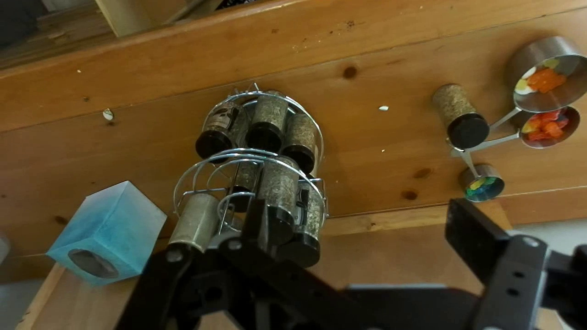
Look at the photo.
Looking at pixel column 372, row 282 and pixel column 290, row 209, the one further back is pixel column 372, row 282.
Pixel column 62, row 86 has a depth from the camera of 491 millimeters.
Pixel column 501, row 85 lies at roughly 455 millimeters from the camera.
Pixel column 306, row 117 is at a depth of 461 millimeters.
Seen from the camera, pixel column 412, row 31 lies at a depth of 415 millimeters.
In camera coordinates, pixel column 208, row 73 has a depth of 465 millimeters.
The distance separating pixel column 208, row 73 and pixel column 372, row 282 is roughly 399 millimeters.
